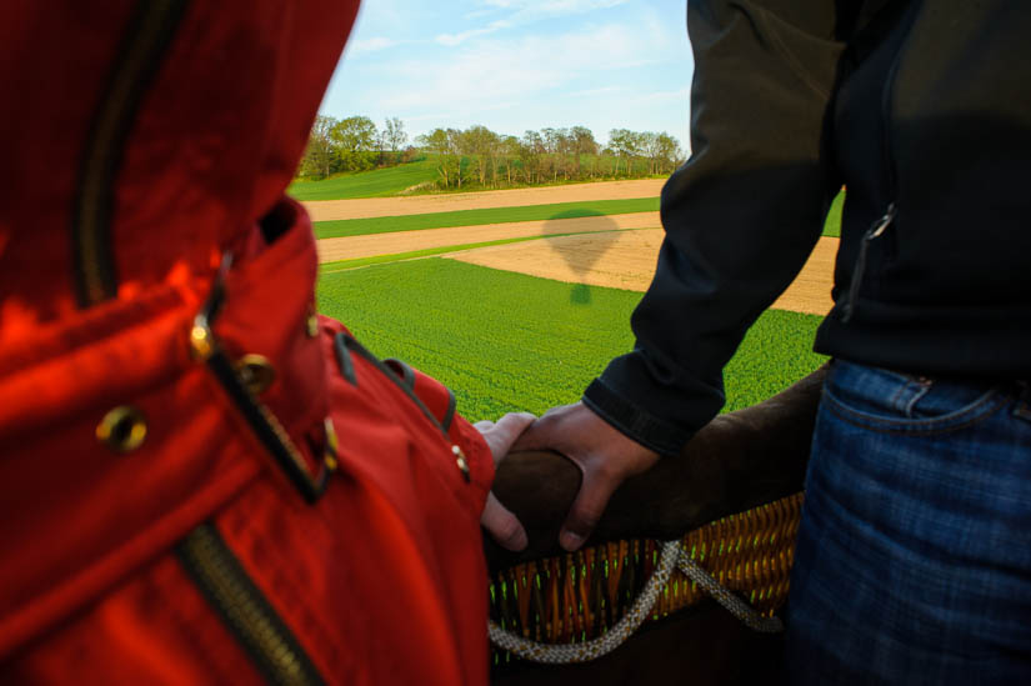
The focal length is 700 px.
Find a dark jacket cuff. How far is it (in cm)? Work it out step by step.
Location: (635, 421)
Edge pixels: (584, 391), (681, 449)
Size in pixels = √((681 − 584)² + (449 − 391)²) = 113 px
True size ≈ 8.5 cm
Distance from the camera = focal length × true size ÷ size in pixels = 700 × 8.5 ÷ 113 = 52.7 cm
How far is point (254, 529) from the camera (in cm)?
30.4
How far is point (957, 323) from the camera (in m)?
0.454
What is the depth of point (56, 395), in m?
0.276
